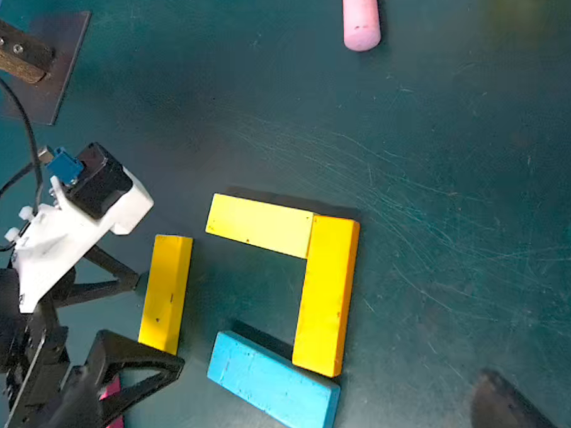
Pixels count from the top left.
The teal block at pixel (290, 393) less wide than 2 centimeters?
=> No.
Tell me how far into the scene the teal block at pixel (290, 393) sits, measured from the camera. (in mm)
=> About 261 millimeters.
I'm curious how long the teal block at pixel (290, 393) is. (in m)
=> About 0.091 meters.
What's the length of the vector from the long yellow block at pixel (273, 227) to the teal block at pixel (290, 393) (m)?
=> Roughly 0.099 meters.
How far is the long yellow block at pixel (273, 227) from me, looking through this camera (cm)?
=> Around 30.1 centimeters.
